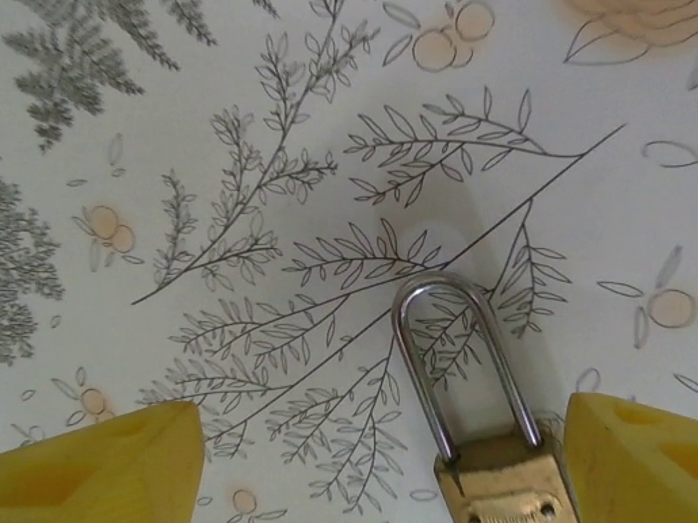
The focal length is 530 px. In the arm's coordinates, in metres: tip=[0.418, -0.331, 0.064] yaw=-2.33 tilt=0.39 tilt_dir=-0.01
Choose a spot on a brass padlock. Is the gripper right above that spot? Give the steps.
Brass padlock: at (506, 500)
Where the gripper would land: (420, 341)
Error right in the image: about 0.022 m
Error up in the image: about -0.035 m
Image right, in the arm's axes = (cos(yaw), sin(yaw)) = (cos(-2.33), sin(-2.33)) = (-0.688, -0.725)
Image up, in the arm's axes = (-sin(yaw), cos(yaw)) = (0.725, -0.688)
Move = error right * image right + error up * image up = 0.022 * (-0.688, -0.725) + (-0.035) * (0.725, -0.688) = (-0.041, 0.008) m
Target = tip + move = (0.418, -0.331) + (-0.041, 0.008) = (0.377, -0.323) m
Distance to move = sqrt((-0.041)^2 + 0.008^2) = 0.042 m
Lined up (within 0.02 m)? 0.042 >= 0.02, so no
